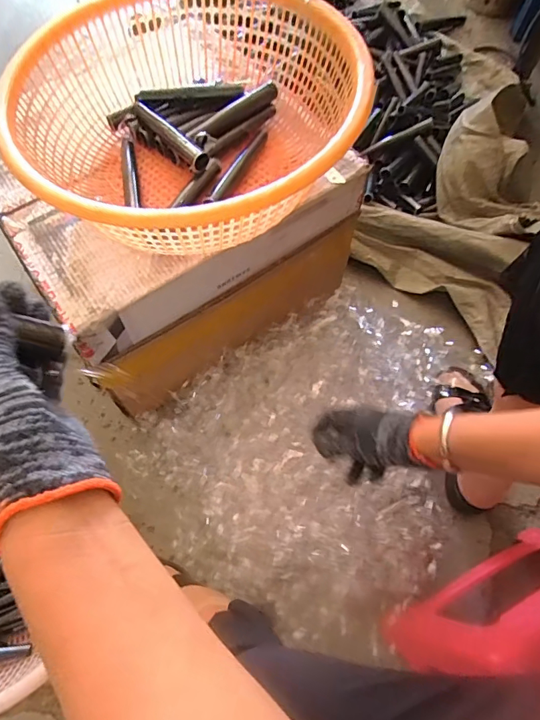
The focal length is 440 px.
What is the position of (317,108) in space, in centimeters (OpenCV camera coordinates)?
(5.6, -32.4, 61.1)

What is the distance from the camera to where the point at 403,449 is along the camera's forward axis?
1.469 feet

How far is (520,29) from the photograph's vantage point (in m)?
1.255

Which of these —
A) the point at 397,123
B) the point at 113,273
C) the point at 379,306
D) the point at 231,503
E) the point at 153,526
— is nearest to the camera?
the point at 113,273

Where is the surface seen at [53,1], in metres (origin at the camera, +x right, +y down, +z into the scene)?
(-0.638, -1.033, 1.294)

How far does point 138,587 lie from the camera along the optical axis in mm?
177

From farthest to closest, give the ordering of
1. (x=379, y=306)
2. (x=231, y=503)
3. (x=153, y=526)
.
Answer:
(x=379, y=306) > (x=153, y=526) > (x=231, y=503)

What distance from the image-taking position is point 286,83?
63.6cm

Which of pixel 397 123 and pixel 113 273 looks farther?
pixel 397 123

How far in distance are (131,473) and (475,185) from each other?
2.654 feet

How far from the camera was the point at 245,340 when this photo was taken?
29.55 inches

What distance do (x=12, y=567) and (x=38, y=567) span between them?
1.0 cm

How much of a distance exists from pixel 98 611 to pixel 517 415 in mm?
369

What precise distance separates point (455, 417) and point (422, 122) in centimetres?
74.3

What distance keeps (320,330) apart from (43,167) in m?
0.443

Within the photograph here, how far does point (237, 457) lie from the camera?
636mm

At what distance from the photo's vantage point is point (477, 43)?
1206 millimetres

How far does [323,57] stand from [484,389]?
0.546 metres

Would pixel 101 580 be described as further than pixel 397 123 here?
No

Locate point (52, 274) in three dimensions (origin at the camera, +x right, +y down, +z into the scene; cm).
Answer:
(-27.1, -10.3, 52.5)

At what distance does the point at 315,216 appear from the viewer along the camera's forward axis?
63.0 cm

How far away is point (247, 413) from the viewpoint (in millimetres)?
695

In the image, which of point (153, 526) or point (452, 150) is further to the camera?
point (452, 150)
